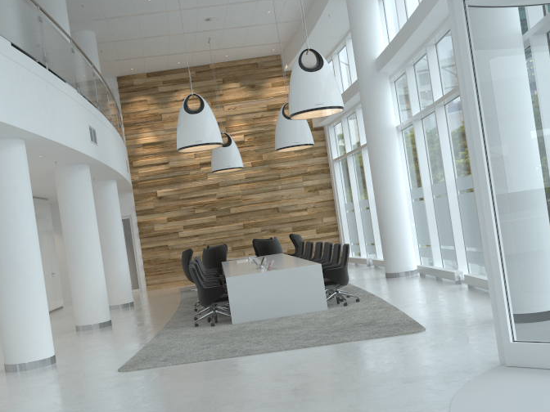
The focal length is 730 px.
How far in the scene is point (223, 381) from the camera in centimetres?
700

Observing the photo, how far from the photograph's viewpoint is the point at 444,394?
5418 mm

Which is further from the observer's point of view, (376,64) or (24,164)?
(376,64)

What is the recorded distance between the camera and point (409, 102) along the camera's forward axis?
1464cm

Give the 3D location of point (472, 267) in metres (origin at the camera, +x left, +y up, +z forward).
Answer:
(-3.41, -1.07, 12.61)

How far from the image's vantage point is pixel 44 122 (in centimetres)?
1013

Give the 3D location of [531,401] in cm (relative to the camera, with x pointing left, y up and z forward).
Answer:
(-173, -132, 491)

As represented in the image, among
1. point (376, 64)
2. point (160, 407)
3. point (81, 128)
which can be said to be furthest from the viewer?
point (376, 64)

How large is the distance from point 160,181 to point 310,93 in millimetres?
11970

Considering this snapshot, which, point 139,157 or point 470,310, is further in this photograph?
point 139,157

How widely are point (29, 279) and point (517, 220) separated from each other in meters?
6.45

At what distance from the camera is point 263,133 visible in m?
22.6

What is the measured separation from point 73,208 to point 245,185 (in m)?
9.60

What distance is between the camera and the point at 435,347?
7.22m

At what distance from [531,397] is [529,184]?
1.68m

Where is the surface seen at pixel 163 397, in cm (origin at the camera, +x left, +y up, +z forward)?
(103, -177, 663)

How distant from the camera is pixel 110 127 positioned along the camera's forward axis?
51.4 feet

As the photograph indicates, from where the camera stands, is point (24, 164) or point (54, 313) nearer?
point (24, 164)

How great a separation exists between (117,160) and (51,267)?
4.98 metres

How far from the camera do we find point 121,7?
16.1 m

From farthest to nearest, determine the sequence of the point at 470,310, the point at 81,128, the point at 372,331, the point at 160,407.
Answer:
the point at 81,128, the point at 470,310, the point at 372,331, the point at 160,407

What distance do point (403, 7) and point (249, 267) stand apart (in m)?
6.07

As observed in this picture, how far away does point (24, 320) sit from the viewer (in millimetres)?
9475
